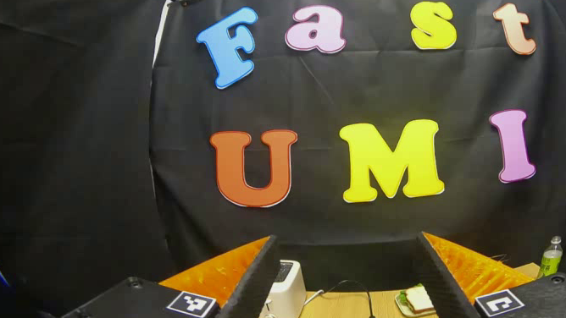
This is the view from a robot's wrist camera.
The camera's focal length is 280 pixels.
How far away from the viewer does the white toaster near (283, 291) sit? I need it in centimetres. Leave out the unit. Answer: 57.2
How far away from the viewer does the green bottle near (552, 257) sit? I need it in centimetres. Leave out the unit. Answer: 37.9
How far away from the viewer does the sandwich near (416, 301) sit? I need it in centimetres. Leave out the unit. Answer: 57.2
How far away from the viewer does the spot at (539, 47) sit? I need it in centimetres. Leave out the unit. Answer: 56.1
